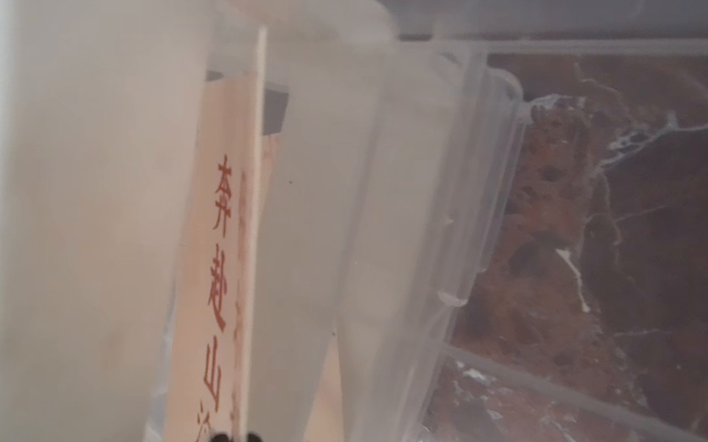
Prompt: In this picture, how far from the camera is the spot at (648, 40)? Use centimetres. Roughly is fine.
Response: The camera is 21 cm from the spot at (648, 40).

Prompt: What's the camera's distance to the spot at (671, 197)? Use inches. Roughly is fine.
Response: 8 in, roughly.

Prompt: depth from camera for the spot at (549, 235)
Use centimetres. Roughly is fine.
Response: 23 cm.

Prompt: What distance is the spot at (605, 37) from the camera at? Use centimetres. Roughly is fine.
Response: 22 cm, roughly.

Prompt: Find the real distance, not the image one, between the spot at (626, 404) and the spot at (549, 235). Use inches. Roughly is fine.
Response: I'd say 3 in.

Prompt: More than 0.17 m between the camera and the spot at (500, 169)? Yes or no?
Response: yes

